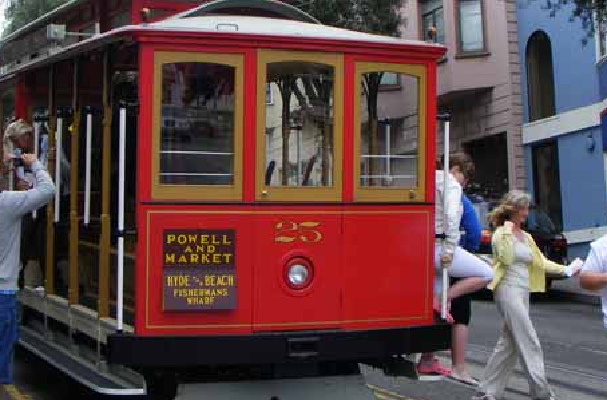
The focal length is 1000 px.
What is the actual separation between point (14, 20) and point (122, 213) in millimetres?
24700

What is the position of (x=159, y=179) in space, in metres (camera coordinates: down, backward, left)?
(-0.13, -6.47, 0.94)

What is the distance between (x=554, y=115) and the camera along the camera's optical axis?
2252cm

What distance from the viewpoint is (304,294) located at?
673 cm

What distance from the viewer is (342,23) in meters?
21.0

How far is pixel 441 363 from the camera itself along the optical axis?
9.65 m

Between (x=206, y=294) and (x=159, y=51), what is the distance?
1624mm

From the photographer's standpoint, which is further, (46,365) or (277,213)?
(46,365)

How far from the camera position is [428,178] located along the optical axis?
729 cm

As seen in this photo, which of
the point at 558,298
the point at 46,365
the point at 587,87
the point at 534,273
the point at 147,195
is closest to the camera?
the point at 147,195

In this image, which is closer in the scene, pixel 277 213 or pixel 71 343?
pixel 277 213

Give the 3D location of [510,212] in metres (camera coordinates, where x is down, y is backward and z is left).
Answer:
(0.09, -7.95, -1.62)

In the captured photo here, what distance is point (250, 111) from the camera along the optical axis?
22.1 feet

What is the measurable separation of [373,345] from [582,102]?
15.9 m

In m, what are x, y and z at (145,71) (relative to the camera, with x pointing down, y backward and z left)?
(-0.84, -6.48, 1.04)

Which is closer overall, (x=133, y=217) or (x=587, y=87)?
(x=133, y=217)

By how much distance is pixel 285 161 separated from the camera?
22.6 ft

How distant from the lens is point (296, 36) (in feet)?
22.3

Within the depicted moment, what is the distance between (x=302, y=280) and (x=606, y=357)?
4921mm

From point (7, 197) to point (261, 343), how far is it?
197cm

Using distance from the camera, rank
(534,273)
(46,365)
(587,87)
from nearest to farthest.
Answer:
(534,273), (46,365), (587,87)

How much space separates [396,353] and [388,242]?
0.76 metres

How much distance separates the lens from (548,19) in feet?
73.2
